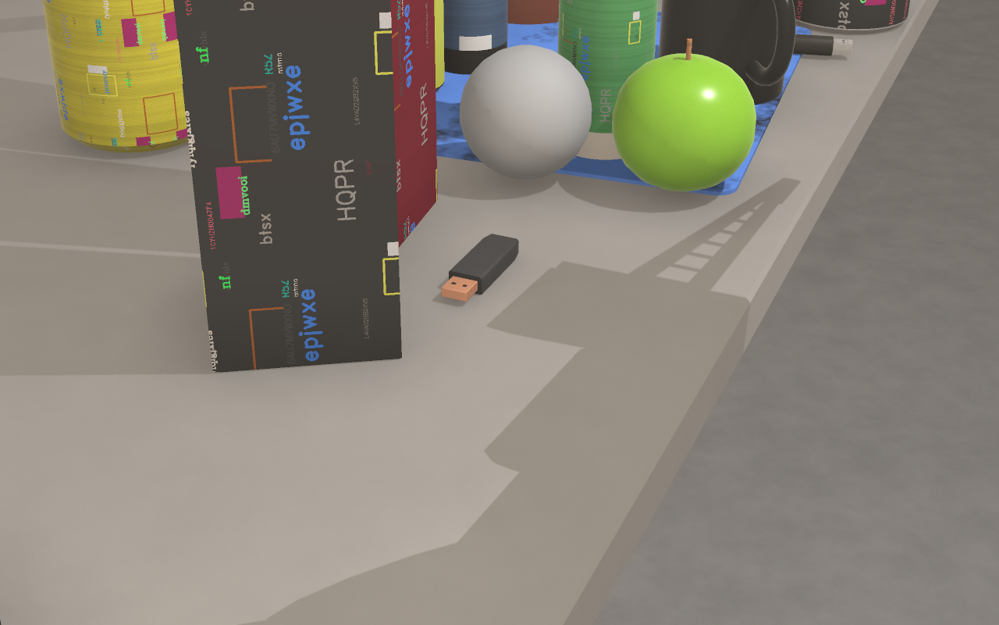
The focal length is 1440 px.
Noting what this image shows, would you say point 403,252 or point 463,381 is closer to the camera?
point 463,381

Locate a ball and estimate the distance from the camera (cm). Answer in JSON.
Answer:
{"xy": [525, 112], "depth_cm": 69.3}

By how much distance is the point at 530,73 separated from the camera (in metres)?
0.696

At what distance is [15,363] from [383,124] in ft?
0.598

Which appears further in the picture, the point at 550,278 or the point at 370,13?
the point at 550,278

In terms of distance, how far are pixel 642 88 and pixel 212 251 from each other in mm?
245

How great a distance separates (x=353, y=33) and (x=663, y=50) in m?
0.360

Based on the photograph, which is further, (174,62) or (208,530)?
(174,62)

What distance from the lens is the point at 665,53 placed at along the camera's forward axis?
2.743ft

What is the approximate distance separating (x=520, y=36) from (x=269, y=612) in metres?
0.562

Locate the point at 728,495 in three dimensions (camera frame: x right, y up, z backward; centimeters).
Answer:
(27.7, -22.1, -174.0)

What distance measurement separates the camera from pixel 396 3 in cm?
62.0

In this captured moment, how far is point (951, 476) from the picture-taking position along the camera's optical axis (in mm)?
1778

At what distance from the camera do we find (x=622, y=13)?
720 millimetres

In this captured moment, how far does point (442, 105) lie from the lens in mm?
826

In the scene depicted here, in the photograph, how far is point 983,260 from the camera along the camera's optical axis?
2.289m

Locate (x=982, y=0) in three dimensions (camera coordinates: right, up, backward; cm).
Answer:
(117.3, 75.8, -350.0)

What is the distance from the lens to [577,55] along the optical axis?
2.416ft

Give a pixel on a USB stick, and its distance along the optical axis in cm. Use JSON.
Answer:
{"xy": [481, 267], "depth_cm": 63.5}
